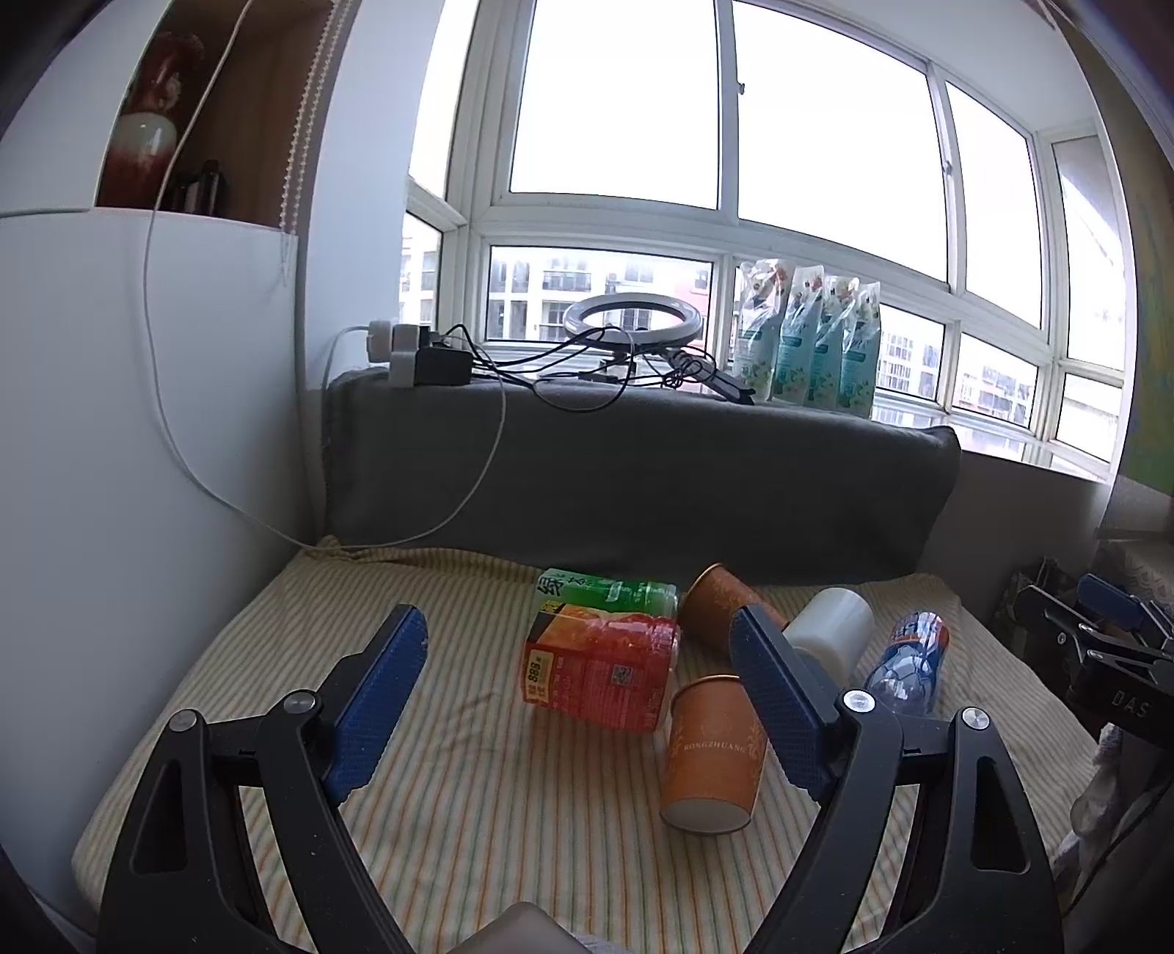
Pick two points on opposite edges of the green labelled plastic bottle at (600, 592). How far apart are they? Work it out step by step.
True span ≈ 11.4 cm
Opposite edges: (536, 586), (677, 600)
Span in pixels = √((677 − 536)² + (600 − 586)²) = 142 px
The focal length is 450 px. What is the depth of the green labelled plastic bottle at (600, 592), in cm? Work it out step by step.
Distance from the camera = focal length × true span / span in pixels = 450 × 11.4 / 142 = 36.1 cm
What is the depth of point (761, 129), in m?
0.944
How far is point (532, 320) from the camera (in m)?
1.203
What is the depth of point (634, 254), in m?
1.131
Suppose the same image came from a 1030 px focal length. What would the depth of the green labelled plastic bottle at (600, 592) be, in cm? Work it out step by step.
Distance from the camera = focal length × true span / span in pixels = 1030 × 11.4 / 142 = 82.7 cm
